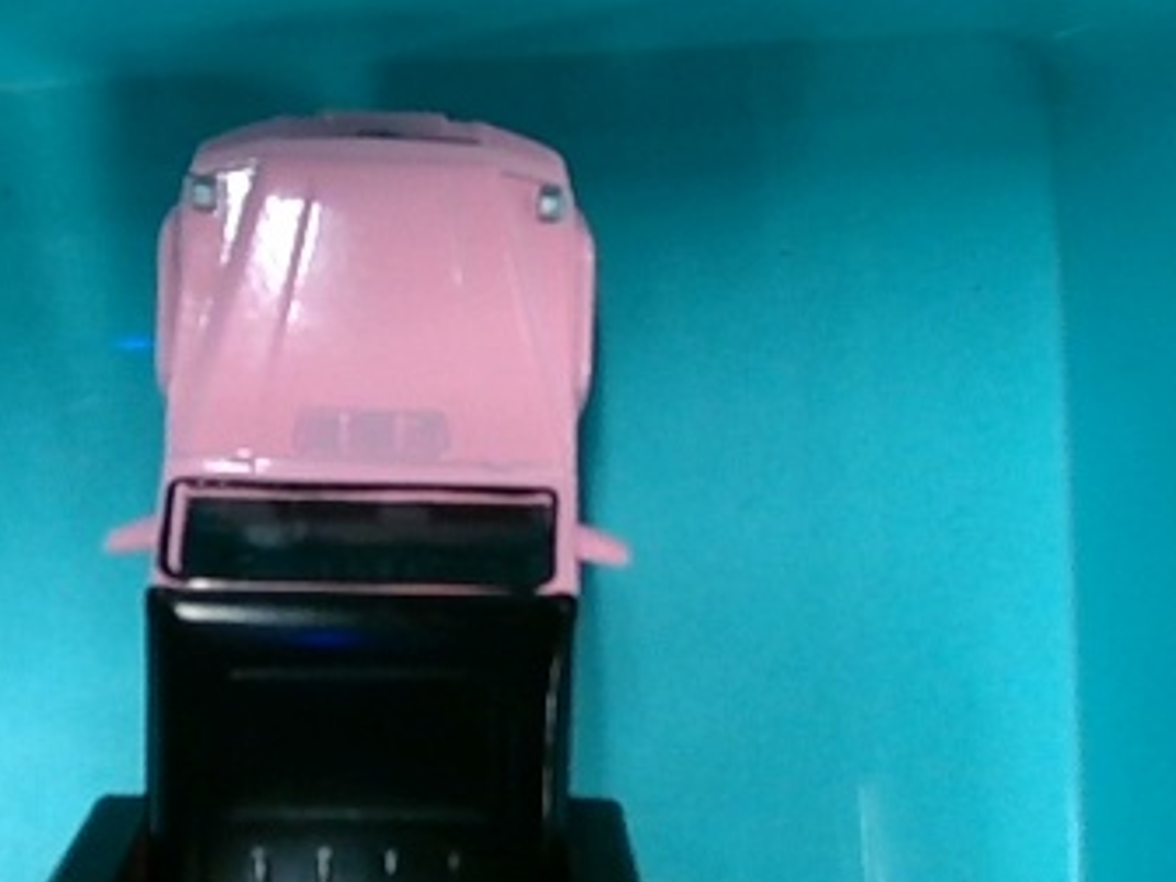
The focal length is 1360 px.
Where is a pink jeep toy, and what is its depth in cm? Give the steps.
Location: (372, 376)
Edges: (366, 590), (376, 117)
Size in pixels = sqrt((376 - 366)^2 + (590 - 117)^2) = 473 px
Actual size ≈ 5.7 cm
Depth = focal length * actual size / size in pixels = 1360 * 5.7 / 473 = 16.4 cm
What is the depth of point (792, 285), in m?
0.207
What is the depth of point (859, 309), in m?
0.209
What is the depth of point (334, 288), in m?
0.156
